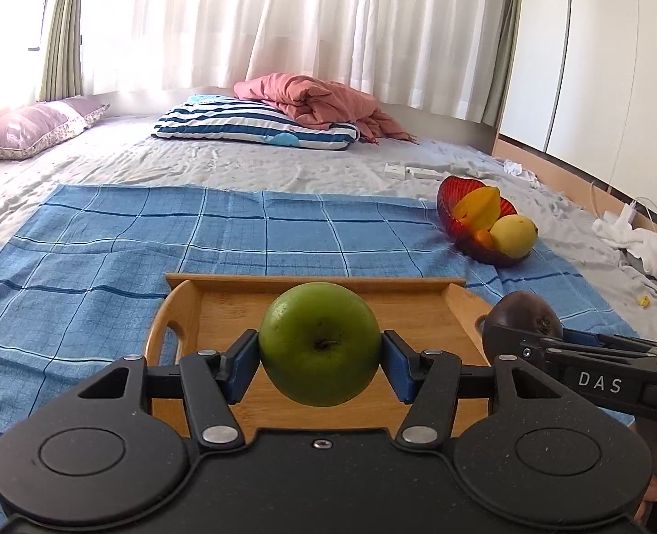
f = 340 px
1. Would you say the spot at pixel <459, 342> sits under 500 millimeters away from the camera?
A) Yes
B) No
A
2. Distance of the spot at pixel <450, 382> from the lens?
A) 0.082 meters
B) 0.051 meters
A
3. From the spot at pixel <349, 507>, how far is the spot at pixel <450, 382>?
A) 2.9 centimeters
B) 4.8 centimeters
B
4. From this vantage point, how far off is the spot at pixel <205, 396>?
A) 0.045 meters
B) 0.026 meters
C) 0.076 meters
C
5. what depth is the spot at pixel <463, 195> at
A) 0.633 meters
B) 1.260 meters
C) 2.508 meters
A
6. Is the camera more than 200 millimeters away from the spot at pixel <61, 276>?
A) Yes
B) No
A
